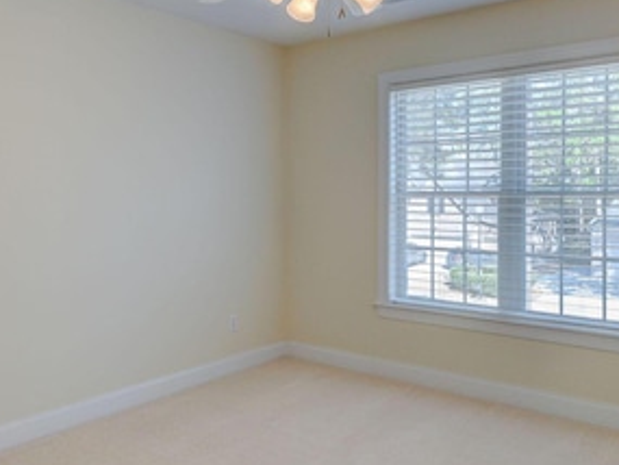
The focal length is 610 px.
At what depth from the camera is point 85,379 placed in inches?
132

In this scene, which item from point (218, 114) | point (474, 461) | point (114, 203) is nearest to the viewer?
point (474, 461)

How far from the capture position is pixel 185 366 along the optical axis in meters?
3.94

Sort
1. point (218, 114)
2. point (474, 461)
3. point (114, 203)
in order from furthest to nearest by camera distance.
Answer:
1. point (218, 114)
2. point (114, 203)
3. point (474, 461)

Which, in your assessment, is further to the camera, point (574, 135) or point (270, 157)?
point (270, 157)

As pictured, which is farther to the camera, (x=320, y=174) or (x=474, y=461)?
(x=320, y=174)

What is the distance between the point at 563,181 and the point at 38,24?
293 cm

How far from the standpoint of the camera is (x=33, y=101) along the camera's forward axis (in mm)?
3020

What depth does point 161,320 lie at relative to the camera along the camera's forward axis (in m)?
3.77

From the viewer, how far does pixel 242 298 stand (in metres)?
4.35

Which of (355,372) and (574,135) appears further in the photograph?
(355,372)

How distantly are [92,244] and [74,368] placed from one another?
68 centimetres

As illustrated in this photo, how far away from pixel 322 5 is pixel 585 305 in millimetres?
2268

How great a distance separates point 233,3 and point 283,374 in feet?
7.96

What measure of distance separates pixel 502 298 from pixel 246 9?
2.30 meters

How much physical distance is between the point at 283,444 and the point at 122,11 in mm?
2520

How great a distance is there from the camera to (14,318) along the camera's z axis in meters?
3.02

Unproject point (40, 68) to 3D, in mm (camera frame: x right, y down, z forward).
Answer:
(-1391, -846, 3038)

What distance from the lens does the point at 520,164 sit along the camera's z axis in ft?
11.9

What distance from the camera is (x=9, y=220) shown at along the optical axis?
2.96 meters

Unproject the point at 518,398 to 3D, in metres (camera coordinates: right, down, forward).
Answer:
(1.18, 0.95, 3.64)

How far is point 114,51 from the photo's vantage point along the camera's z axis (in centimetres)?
338

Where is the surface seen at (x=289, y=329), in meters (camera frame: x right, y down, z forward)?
(-0.17, 0.73, 4.71)
